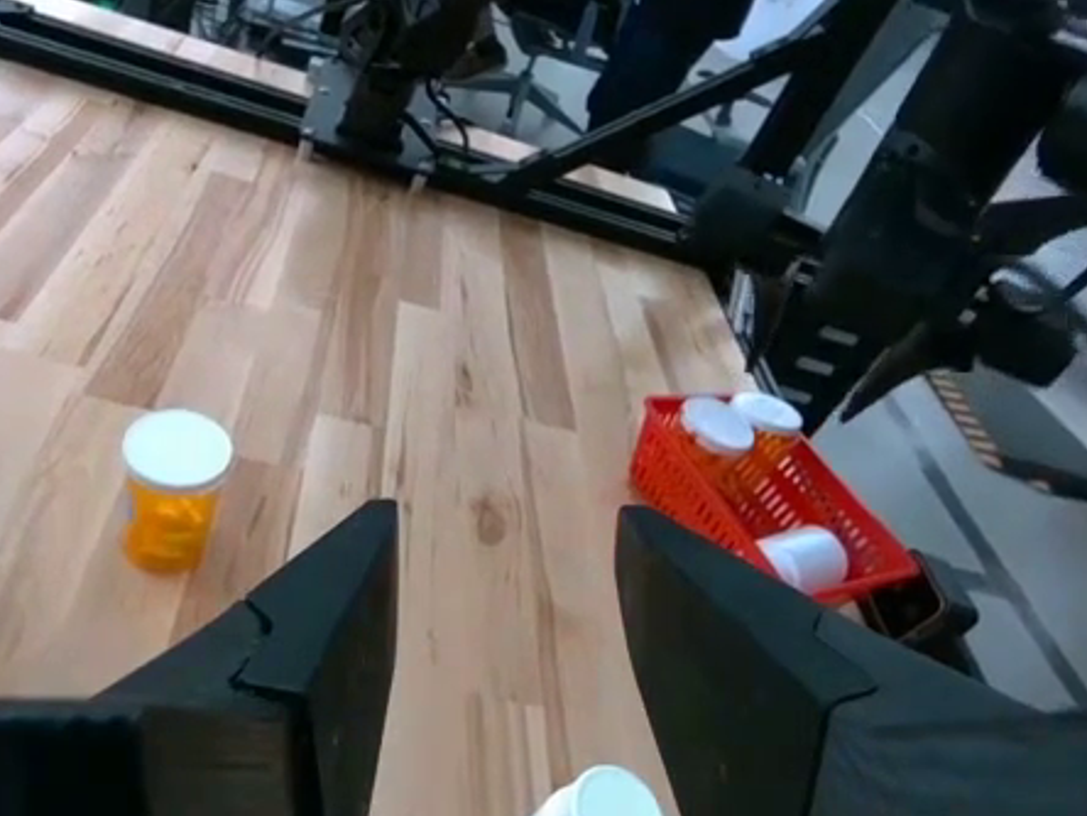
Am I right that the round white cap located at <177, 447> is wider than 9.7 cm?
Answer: No
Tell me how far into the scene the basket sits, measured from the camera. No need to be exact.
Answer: 51 cm
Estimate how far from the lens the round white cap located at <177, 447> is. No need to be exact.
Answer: 34 cm
